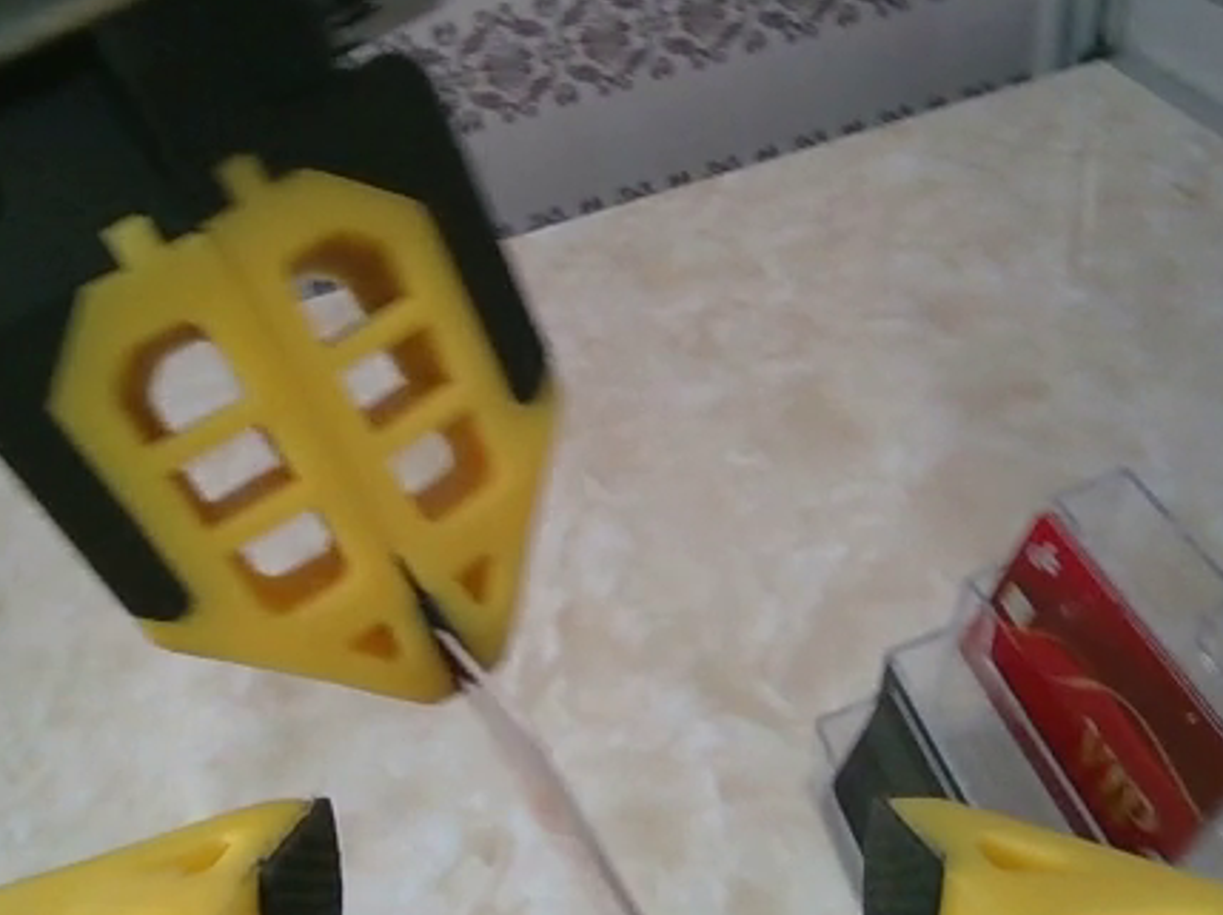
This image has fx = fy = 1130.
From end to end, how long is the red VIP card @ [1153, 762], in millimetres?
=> 81 mm.
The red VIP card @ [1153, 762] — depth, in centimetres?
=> The depth is 26.2 cm.
